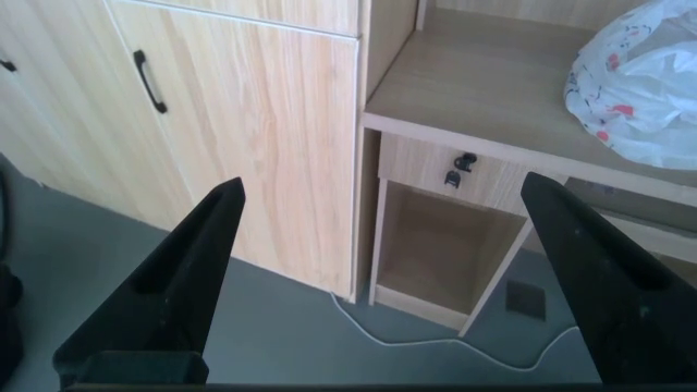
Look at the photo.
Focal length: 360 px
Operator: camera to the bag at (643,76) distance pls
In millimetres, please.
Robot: 408 mm.
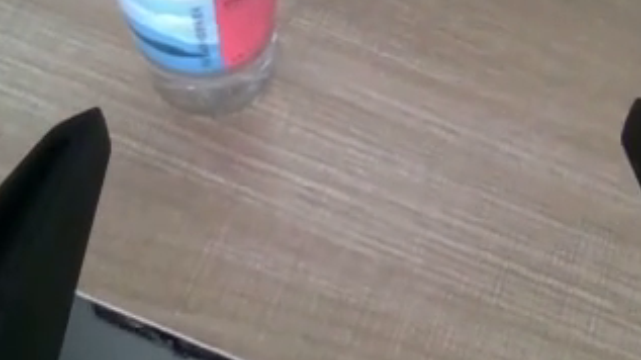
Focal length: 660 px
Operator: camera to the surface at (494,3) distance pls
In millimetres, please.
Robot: 318 mm.
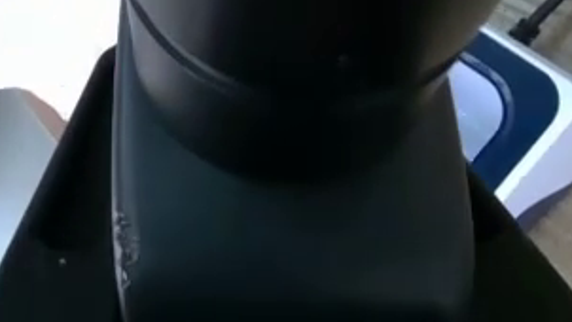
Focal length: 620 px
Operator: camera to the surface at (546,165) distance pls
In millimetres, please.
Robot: 205 mm.
